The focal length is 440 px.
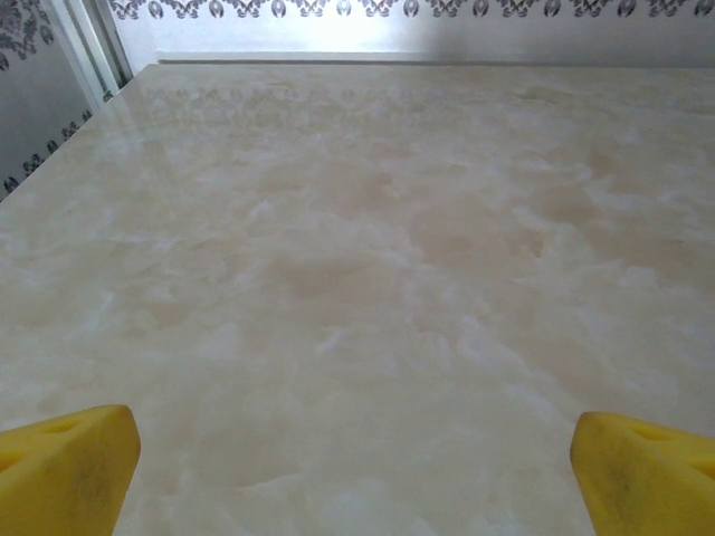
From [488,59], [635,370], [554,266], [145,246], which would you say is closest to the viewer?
[635,370]

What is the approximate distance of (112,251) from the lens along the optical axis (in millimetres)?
246

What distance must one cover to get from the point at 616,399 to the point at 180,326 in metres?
0.191

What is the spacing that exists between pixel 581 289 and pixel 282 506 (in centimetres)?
16.6

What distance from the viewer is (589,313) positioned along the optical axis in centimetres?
20.3

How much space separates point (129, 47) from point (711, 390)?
532 millimetres

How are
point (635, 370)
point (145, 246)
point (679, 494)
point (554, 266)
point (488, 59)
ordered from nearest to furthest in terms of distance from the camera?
point (679, 494)
point (635, 370)
point (554, 266)
point (145, 246)
point (488, 59)

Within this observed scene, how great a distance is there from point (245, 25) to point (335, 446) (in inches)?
15.75

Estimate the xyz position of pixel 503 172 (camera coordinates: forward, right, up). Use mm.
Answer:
(282, 98, 64)

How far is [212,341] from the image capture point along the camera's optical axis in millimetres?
201

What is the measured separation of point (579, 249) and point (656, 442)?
0.175 meters

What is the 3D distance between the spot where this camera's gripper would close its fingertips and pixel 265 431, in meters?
0.088

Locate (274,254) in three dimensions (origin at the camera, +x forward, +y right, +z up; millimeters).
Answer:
(239, -41, 10)

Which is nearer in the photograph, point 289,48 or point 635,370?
point 635,370

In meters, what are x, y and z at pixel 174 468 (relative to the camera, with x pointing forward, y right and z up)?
(0.162, -0.065, -0.073)

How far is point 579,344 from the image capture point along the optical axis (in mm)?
191

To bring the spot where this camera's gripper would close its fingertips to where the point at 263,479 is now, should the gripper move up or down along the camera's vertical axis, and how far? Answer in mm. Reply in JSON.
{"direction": "down", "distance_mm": 41}

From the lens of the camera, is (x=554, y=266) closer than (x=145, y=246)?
Yes

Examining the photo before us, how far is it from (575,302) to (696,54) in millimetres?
335

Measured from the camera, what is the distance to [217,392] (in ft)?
0.599

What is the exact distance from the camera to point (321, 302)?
214mm

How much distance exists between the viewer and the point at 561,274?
0.723 ft

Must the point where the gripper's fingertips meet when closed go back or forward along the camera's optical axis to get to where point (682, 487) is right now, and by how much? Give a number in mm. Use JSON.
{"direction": "back", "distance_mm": 30}

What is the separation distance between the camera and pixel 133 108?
36.9 cm

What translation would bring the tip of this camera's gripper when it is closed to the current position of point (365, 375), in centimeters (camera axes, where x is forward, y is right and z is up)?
(9.1, 0.6, -1.0)

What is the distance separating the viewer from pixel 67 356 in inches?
7.79

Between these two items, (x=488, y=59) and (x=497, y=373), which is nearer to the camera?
(x=497, y=373)
